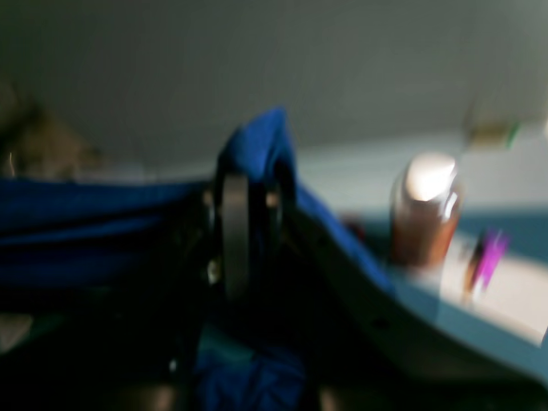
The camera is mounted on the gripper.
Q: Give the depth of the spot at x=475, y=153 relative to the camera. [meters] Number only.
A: 0.485
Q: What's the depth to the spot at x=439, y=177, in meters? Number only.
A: 0.292
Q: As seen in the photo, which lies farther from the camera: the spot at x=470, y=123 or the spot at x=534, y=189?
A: spot at x=470, y=123
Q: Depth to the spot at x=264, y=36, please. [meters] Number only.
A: 0.420
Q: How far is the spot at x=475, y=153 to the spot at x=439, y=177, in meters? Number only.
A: 0.250
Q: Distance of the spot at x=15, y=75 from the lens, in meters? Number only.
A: 0.471
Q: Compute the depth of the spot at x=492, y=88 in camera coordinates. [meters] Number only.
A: 0.457
